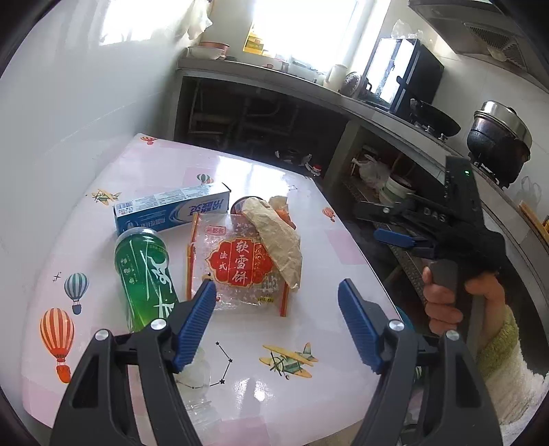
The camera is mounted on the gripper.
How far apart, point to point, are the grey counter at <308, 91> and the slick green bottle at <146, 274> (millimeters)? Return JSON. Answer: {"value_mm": 1138}
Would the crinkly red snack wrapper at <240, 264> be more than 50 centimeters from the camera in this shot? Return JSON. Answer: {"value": false}
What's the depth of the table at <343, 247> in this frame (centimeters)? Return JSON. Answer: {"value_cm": 38.2}
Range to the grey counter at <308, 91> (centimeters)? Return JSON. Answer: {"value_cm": 93.5}
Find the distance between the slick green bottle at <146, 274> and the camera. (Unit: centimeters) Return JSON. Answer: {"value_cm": 16.2}
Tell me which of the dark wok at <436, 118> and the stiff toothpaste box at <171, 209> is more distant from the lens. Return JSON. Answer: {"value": "dark wok"}
